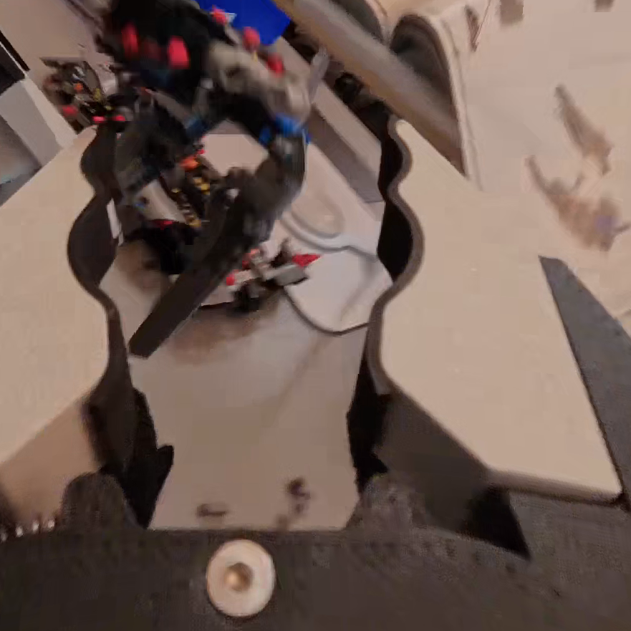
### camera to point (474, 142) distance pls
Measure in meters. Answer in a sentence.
Seen from the camera, point (474, 142) lies at a depth of 0.341 meters.

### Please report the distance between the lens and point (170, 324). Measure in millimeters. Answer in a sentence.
In camera coordinates, point (170, 324) has a depth of 204 millimeters.

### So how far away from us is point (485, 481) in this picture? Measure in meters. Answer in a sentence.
Point (485, 481) appears at a camera distance of 0.070 meters.

